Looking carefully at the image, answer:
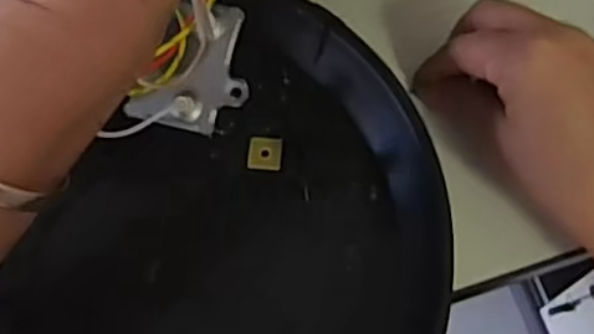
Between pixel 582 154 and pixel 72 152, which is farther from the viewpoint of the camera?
pixel 582 154

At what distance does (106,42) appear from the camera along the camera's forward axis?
20.1 centimetres

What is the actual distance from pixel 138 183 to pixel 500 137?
0.517ft

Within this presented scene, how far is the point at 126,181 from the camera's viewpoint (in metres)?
0.333

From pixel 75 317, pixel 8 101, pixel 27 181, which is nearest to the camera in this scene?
pixel 8 101

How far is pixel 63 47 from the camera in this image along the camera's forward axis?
0.196m

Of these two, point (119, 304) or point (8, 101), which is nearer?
point (8, 101)

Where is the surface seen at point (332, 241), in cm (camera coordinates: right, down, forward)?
(1.5, 3.1, 31.8)

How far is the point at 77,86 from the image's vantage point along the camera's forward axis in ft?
0.663

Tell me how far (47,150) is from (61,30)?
0.035 m

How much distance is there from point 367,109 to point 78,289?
14.5 cm

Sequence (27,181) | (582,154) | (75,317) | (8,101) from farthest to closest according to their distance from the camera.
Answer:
(75,317), (582,154), (27,181), (8,101)

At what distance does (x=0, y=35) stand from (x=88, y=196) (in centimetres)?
14.4

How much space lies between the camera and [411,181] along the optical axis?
311mm

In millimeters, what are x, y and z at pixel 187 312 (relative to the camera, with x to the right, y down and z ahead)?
(-45, 60, 318)

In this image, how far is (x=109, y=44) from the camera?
7.96 inches

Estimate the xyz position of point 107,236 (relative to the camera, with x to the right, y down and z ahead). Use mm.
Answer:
(-81, 29, 328)

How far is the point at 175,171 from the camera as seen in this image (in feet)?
1.103

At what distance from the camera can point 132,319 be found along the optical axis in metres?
0.317

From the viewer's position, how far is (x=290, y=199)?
328 mm

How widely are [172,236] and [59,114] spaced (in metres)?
0.133

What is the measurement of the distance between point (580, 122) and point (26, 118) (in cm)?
19.1

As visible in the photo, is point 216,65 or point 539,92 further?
point 216,65
